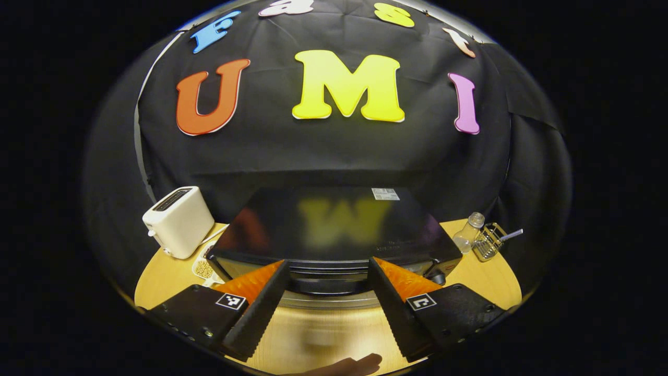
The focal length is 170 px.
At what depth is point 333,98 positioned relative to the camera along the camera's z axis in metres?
0.395

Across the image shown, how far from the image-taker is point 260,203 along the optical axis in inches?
9.98

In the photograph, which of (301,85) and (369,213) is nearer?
(369,213)

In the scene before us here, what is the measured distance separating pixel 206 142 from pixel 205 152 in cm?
3.8

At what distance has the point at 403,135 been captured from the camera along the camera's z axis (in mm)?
438

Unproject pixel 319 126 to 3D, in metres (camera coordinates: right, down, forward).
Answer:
(-0.036, -0.200, 0.419)

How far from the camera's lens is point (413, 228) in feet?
0.635

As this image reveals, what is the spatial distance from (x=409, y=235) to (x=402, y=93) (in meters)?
0.466

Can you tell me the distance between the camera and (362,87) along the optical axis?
38.8 centimetres

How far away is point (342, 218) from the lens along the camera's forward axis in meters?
0.219

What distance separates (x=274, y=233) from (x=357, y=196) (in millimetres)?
153

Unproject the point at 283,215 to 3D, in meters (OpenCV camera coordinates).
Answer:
(-0.068, 0.038, 0.223)

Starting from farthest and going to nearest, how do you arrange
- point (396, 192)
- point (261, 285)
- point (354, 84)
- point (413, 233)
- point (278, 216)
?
point (354, 84) > point (396, 192) > point (278, 216) > point (413, 233) > point (261, 285)

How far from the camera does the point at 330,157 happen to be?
1.479 feet

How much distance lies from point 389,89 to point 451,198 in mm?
493

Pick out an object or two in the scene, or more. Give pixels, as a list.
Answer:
- toaster (179, 222)

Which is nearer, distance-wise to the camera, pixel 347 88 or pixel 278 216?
pixel 278 216

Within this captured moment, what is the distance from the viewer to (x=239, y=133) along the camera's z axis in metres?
0.397
